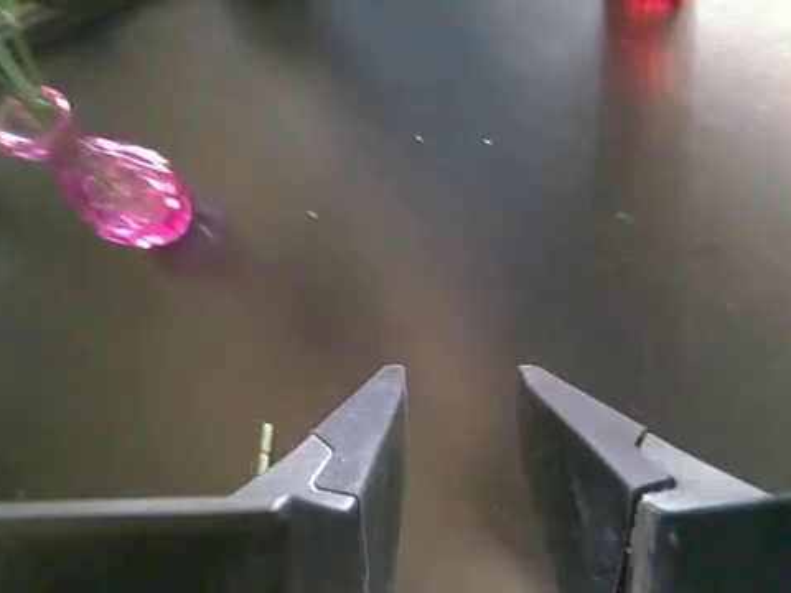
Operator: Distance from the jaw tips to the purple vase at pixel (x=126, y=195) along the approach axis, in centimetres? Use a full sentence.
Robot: The approach-axis offset between the TCP and the purple vase at pixel (x=126, y=195) is 21.6cm.
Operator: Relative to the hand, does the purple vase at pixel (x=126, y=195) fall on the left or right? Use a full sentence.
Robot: Relative to the gripper, the purple vase at pixel (x=126, y=195) is on the left.
